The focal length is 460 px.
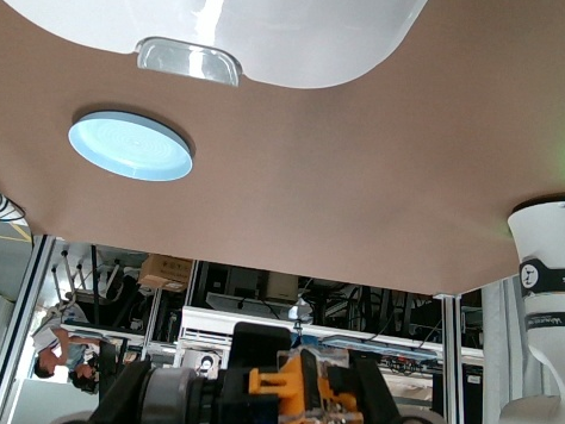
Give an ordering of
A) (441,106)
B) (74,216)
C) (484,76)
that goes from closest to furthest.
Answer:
(484,76)
(441,106)
(74,216)

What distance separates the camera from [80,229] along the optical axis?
1159mm

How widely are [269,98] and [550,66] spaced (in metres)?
0.306

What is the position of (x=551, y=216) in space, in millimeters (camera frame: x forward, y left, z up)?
(706, -414, -6)

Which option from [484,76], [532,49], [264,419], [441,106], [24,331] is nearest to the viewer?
[264,419]

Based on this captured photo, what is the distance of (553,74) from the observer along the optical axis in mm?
476

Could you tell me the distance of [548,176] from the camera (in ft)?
2.193

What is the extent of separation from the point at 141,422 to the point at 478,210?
77.1 centimetres

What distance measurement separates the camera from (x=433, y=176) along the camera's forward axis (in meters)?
0.706

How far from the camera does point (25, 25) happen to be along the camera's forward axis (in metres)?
0.498

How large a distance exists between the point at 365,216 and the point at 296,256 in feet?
1.079

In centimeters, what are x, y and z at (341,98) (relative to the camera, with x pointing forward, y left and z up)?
(55.2, -7.0, 13.6)

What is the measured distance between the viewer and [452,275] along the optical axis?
117.2 cm

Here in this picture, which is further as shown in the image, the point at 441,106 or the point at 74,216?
the point at 74,216

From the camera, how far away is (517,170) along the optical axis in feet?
2.178

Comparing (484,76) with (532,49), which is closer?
(532,49)

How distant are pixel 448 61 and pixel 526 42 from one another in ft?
0.237

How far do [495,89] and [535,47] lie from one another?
0.070 meters

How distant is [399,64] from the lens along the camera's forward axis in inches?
19.24

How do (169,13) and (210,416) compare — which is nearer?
(210,416)

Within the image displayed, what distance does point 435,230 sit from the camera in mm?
904

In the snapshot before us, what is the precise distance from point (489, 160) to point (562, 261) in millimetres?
201

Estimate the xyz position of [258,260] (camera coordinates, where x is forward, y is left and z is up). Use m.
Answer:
(1.227, 0.065, -0.128)
